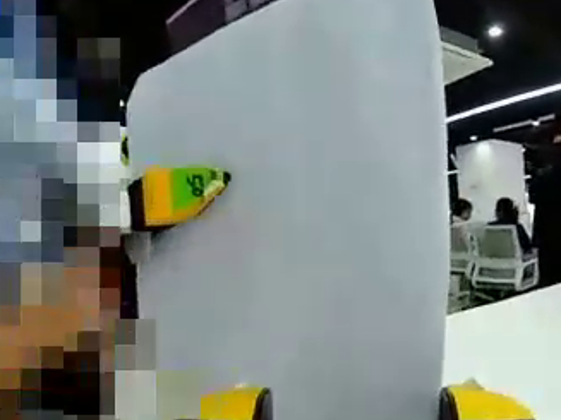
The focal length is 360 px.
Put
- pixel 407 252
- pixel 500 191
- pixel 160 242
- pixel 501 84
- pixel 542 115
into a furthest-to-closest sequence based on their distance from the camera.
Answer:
pixel 500 191 → pixel 542 115 → pixel 501 84 → pixel 160 242 → pixel 407 252

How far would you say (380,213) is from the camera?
0.115 m

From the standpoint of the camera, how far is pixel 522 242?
99.91 inches

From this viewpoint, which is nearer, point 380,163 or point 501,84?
point 380,163

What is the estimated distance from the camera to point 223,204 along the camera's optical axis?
0.163 meters

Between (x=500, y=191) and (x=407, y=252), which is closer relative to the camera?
(x=407, y=252)

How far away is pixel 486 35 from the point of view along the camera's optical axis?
278.4 centimetres

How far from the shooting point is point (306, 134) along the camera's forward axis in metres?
0.135

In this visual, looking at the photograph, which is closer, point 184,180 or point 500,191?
point 184,180

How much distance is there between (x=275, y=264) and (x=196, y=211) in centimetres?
5.0

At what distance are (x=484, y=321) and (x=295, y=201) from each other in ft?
1.996

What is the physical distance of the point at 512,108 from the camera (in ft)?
13.752

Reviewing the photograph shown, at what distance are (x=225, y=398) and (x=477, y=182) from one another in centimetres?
595.7

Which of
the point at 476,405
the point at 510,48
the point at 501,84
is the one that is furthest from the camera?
the point at 501,84

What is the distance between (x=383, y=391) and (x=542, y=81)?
468.2cm

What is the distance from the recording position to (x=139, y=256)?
0.204 m

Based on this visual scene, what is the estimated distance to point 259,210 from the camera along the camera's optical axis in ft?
0.489

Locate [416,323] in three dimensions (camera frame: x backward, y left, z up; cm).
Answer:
(-10.7, -4.3, -3.7)

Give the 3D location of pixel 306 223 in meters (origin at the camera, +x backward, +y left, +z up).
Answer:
(-0.134, -0.010, -0.005)

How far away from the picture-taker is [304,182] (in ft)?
0.441

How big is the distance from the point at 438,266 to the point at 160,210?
13.0 centimetres

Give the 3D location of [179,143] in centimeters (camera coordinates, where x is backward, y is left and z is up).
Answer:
(-19.1, 5.6, 3.6)

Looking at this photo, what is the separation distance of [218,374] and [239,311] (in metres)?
0.038
